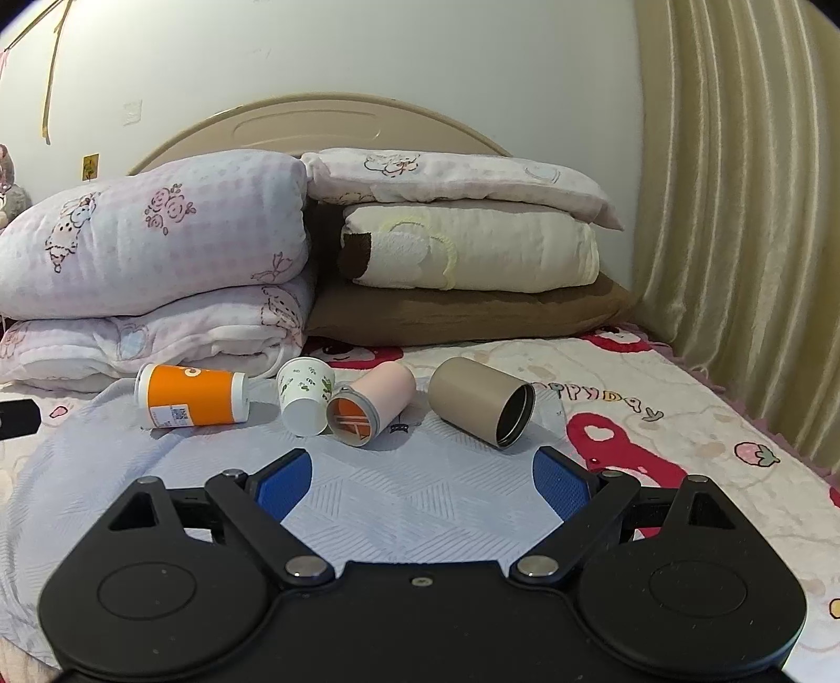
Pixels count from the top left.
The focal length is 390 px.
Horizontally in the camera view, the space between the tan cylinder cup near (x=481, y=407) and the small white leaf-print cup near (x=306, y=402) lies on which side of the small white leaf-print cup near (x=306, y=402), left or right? right
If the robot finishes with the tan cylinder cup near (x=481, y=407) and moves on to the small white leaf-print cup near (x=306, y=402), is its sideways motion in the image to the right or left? left
